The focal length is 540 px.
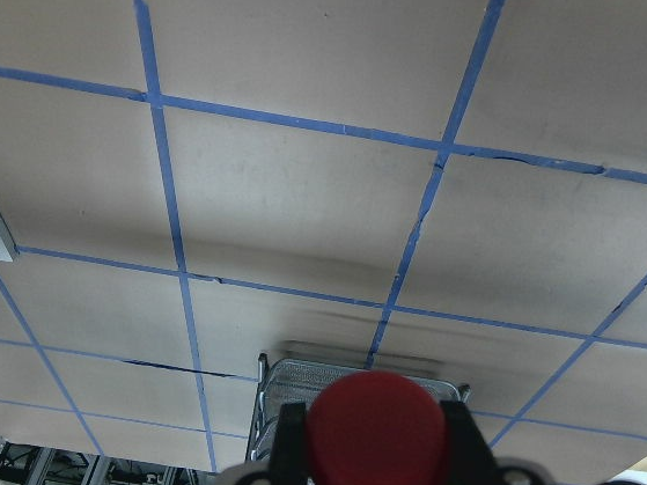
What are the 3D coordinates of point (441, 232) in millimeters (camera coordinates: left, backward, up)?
(-112, -508, 10)

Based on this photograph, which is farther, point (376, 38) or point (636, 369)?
point (636, 369)

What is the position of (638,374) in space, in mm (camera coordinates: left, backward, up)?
(-391, -659, -164)

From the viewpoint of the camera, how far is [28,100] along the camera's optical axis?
44.8 cm

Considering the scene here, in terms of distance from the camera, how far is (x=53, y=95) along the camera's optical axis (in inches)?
17.39

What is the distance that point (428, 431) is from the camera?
133mm

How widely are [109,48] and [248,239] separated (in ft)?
0.730

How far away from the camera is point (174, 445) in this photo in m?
1.026

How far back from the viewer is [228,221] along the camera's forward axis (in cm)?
53.5

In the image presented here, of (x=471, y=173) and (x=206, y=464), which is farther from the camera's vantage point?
(x=206, y=464)

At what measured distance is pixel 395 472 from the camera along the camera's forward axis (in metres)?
0.126

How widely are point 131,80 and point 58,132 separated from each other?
0.100 meters

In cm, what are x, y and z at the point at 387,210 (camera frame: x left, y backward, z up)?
(-5.9, -49.5, 3.0)

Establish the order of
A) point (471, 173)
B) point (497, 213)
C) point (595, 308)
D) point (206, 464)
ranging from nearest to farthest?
point (471, 173)
point (497, 213)
point (595, 308)
point (206, 464)

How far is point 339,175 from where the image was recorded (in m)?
0.470

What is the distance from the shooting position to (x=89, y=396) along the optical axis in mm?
899

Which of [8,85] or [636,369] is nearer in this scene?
[8,85]

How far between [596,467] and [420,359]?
44.8cm

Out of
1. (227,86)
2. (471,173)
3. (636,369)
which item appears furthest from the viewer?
(636,369)

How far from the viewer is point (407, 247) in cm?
53.2

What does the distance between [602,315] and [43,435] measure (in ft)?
3.386

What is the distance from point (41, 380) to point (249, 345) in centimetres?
39.2

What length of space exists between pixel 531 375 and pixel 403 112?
1.441ft
